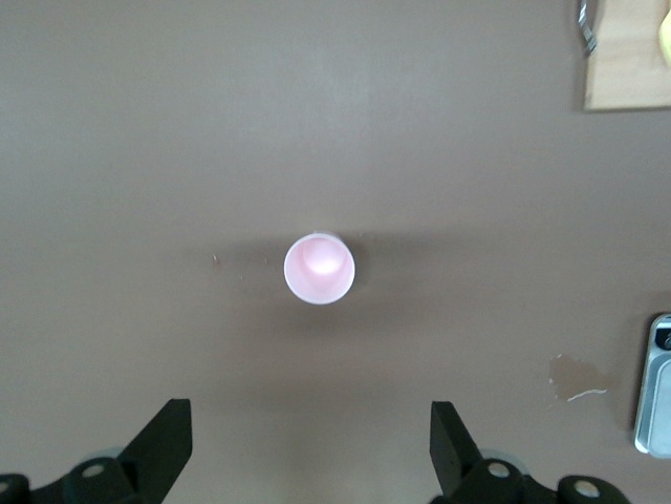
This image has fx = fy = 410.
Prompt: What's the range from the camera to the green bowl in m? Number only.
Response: not visible

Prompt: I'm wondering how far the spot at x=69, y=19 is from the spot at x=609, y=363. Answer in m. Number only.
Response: 0.795

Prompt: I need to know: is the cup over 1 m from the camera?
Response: no

